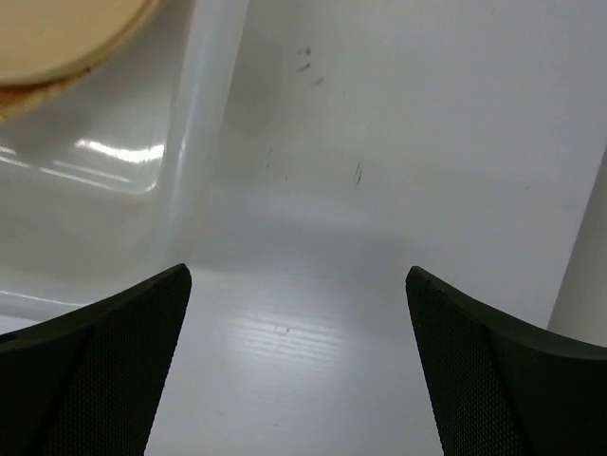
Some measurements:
Q1. Find the distance between the point at (31, 418) and the point at (25, 236).
a. 11.5 cm
b. 23.2 cm
c. 46.6 cm
A1. b

Q2. Quick one: depth of the point at (25, 236)?
a. 6.5 cm
b. 24.8 cm
c. 15.8 cm
d. 10.1 cm
A2. b

Q3. Depth to the point at (450, 104), please.
a. 29.9 cm
b. 53.3 cm
A3. a

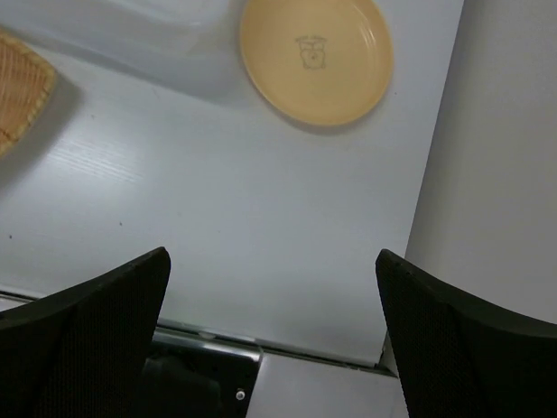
Q4. Find the distance between the point at (228, 303) and the point at (31, 266).
a. 21.2 cm
b. 34.0 cm
A4. a

Q5. Quick one: depth of the point at (309, 198)?
a. 6.4 cm
b. 44.4 cm
c. 23.3 cm
d. 12.2 cm
A5. b

Q6. Depth to the point at (151, 211), please.
a. 40.1 cm
b. 10.8 cm
c. 20.8 cm
d. 5.6 cm
A6. a

